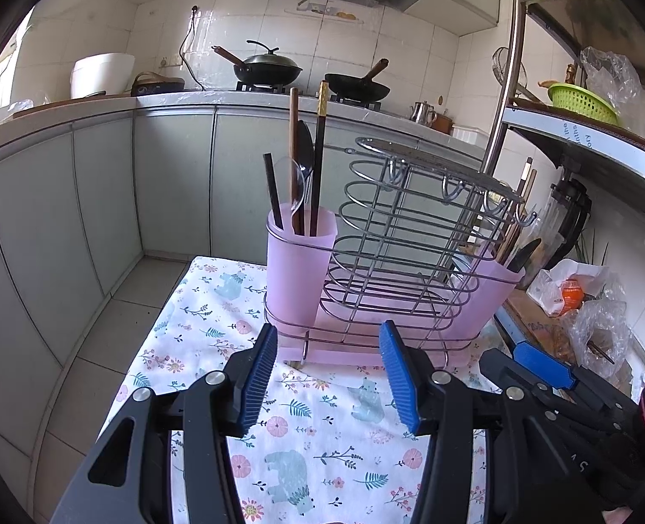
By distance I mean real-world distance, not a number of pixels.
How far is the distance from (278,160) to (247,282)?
67.0 centimetres

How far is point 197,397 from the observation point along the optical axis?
0.209 feet

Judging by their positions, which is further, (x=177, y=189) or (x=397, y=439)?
(x=177, y=189)

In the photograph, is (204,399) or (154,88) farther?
(154,88)

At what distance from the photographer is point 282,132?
84.9cm

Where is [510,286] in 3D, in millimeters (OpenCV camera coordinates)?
(202, 26, 228)

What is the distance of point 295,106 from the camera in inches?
7.83

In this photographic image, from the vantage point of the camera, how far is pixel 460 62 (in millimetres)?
1057

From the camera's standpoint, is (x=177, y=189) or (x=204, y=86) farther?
(x=204, y=86)

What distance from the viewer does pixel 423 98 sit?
1.241m

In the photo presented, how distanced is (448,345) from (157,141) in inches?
43.81

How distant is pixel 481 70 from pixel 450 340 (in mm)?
1420

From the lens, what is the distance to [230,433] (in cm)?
6.2

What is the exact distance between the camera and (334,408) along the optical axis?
0.789 ft

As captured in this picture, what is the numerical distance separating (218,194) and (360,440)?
97.2 centimetres

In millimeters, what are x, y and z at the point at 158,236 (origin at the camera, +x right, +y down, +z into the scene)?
(-751, -115, 1023)

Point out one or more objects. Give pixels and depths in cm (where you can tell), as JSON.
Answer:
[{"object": "floral cloth", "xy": [311, 410], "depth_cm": 23.3}, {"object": "clear spoon", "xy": [292, 189]}, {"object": "wire utensil rack", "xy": [417, 236]}]

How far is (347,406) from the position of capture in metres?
0.244
